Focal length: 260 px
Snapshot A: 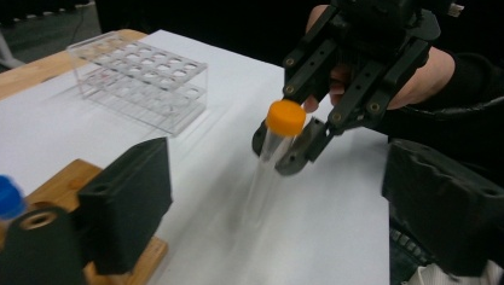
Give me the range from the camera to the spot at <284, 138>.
147 mm.
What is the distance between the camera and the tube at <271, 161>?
160 mm.
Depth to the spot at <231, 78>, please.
472 mm.
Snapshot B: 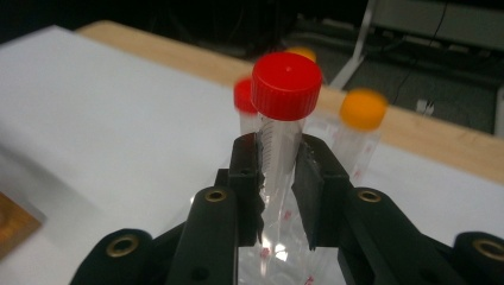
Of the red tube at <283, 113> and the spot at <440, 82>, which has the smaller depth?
The red tube at <283, 113>.
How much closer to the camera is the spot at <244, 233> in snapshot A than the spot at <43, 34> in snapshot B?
223 mm.
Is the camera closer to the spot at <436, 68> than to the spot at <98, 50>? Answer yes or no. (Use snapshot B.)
No.
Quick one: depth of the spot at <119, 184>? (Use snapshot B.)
242 mm.
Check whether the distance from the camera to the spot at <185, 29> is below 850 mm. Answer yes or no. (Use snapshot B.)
No.
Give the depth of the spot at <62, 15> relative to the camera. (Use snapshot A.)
2046 mm.
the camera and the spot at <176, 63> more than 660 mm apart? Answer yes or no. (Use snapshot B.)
No.
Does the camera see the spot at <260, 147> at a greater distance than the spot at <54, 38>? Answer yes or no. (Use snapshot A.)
No.
